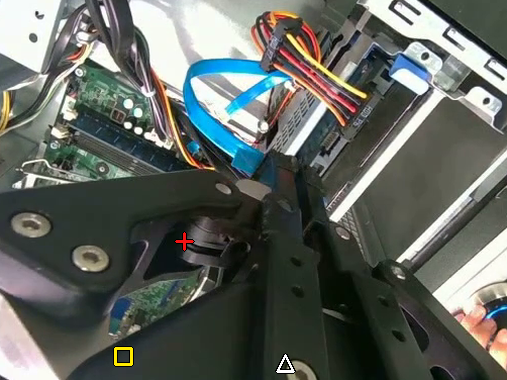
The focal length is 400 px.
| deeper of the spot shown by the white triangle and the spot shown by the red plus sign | the spot shown by the red plus sign |
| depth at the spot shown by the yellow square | 6.1 cm |
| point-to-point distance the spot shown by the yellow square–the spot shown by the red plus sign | 4.9 cm |
